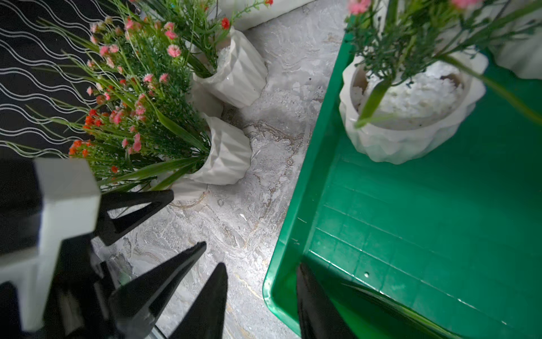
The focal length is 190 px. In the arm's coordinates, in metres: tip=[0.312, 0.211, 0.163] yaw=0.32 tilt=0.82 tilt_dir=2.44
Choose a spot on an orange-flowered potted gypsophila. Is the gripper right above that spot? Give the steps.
Orange-flowered potted gypsophila: at (153, 138)
Where the gripper would land: (327, 238)
Offset right in the image ≈ -0.150 m
Offset up in the image ≈ 0.099 m
Image right, in the arm's axes = (cos(yaw), sin(yaw)) = (cos(0.32), sin(0.32)) = (0.949, 0.315)
Image up, in the arm's axes = (-sin(yaw), cos(yaw)) = (-0.315, 0.949)
Move = offset right * image right + offset up * image up = -0.150 * (0.949, 0.315) + 0.099 * (-0.315, 0.949) = (-0.174, 0.047) m
New position = tip + move = (0.312, 0.211) + (-0.174, 0.047) = (0.138, 0.258) m
Length of the move = sqrt((-0.174)^2 + 0.047^2) = 0.180 m
Lined up (within 0.02 m)? 0.180 >= 0.02, so no
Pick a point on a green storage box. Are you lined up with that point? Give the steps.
Green storage box: at (428, 228)
Where the gripper would land: (327, 238)
Offset right in the image ≈ 0.093 m
Offset up in the image ≈ 0.014 m
Image right, in the arm's axes = (cos(yaw), sin(yaw)) = (cos(0.32), sin(0.32)) = (0.949, 0.315)
Image up, in the arm's axes = (-sin(yaw), cos(yaw)) = (-0.315, 0.949)
Move = offset right * image right + offset up * image up = 0.093 * (0.949, 0.315) + 0.014 * (-0.315, 0.949) = (0.084, 0.043) m
New position = tip + move = (0.312, 0.211) + (0.084, 0.043) = (0.396, 0.254) m
Length of the move = sqrt(0.084^2 + 0.043^2) = 0.094 m
Lined up (within 0.02 m)? 0.094 >= 0.02, so no
